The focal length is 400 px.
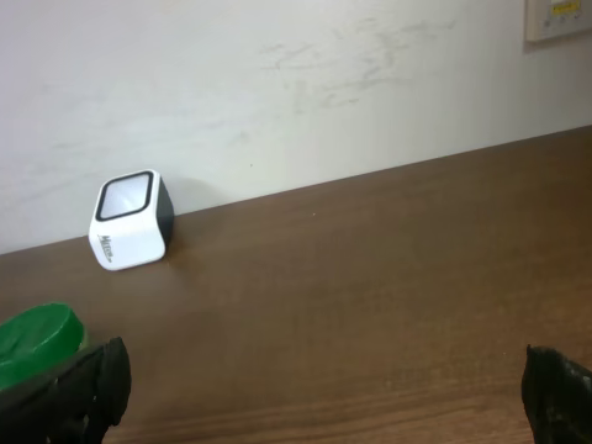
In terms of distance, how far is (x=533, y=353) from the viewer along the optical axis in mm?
88

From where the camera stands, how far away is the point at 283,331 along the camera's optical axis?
0.363 meters

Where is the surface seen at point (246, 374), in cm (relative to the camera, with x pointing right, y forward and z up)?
(-4.0, 32.9, -12.5)

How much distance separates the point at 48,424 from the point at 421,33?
1.939ft

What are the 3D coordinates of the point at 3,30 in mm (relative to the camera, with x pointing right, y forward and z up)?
(-380, 535, 250)

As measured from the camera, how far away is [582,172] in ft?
1.577

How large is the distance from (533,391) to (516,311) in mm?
264

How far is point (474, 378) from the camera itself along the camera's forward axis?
273 millimetres

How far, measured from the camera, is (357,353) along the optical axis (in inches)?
12.58

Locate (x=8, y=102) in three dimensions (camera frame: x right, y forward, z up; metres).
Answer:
(-0.404, 0.577, 0.167)

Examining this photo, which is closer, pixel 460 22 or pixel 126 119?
pixel 460 22

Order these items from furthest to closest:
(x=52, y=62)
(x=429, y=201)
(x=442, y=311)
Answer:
1. (x=52, y=62)
2. (x=429, y=201)
3. (x=442, y=311)

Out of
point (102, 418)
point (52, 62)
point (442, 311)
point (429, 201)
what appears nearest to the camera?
point (102, 418)

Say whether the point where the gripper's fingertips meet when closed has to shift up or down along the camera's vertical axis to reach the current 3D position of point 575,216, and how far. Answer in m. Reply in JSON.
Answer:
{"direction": "up", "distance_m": 0.040}

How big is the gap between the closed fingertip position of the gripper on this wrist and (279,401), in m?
0.227

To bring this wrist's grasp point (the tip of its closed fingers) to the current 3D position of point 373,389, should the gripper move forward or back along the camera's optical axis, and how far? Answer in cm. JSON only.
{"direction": "forward", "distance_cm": 19.2}

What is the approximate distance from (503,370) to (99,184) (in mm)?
601

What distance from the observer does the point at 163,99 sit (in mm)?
577

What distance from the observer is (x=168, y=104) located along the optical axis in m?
0.581

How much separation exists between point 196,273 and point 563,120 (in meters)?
0.586

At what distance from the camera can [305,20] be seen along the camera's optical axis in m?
0.531

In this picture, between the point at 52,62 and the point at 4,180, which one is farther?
the point at 4,180

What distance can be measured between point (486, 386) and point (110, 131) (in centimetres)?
57.6

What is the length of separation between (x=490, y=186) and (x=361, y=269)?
221 mm

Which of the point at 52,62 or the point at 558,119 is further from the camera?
the point at 558,119

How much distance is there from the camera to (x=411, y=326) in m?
0.330

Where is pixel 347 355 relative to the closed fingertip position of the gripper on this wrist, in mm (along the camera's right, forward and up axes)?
(37, 225, -73)
